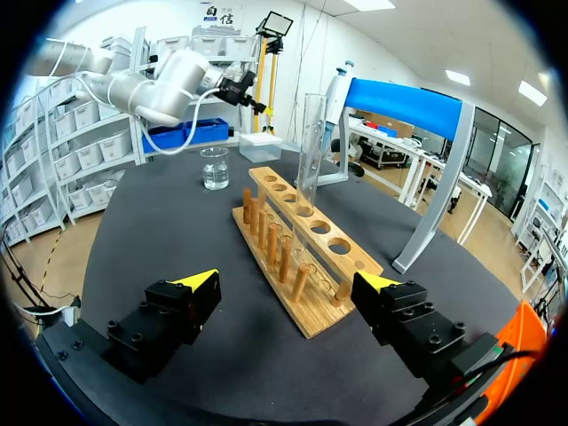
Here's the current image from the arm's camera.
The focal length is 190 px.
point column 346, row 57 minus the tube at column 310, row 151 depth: 84.4 inches.
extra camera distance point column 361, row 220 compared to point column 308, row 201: 6.1 inches.
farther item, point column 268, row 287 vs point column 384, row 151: Point column 384, row 151.
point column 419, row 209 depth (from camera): 79.5 inches.
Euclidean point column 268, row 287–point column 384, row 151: 131.7 inches.
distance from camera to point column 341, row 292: 6.5 inches.
